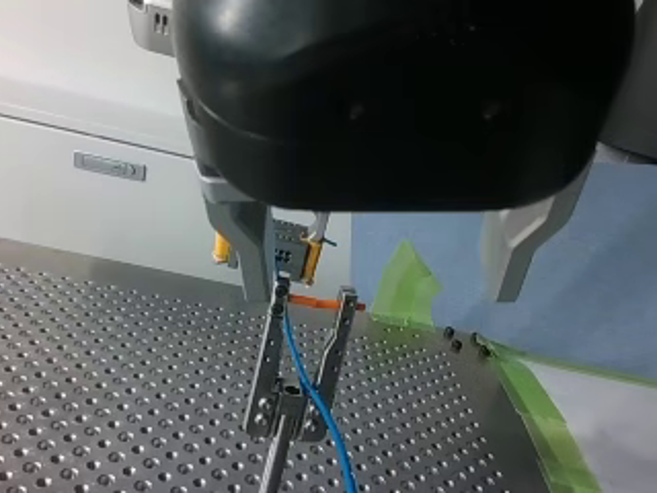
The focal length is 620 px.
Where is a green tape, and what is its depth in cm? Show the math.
Pixel: (409, 286)
Endpoints: (399, 325), (421, 259)
Apparent span = √((421 - 399)² + (325 - 259)²) = 70 px
True span ≈ 7.5 cm
Depth = focal length × true span / apparent span = 620 × 7.5 / 70 = 66.4 cm
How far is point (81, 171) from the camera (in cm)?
104.4
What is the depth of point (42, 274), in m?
0.56
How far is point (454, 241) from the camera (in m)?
0.96
